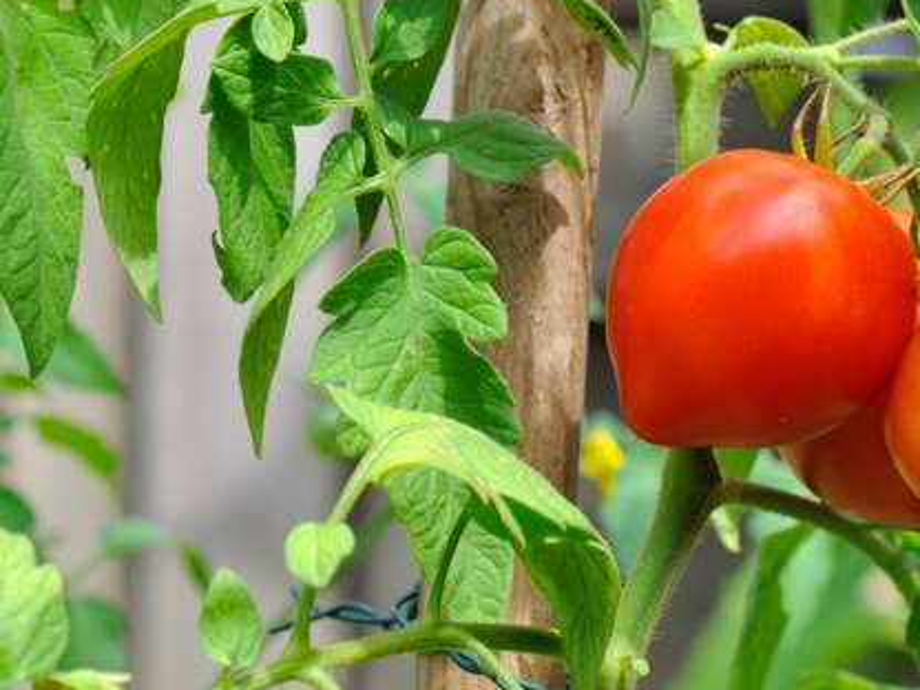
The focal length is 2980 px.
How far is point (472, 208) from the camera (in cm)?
75.3
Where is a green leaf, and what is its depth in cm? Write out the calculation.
Pixel: (288, 270)
Endpoints: (255, 450), (350, 131)
Apparent size = √((350 - 255)² + (450 - 131)²) = 333 px
True size ≈ 7.1 cm
Distance from the camera = focal length × true size / apparent size = 2980 × 7.1 / 333 = 63.5 cm
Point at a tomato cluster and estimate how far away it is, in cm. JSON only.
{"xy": [859, 359], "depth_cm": 68.0}
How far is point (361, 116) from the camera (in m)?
0.651
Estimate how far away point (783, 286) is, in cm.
67.5
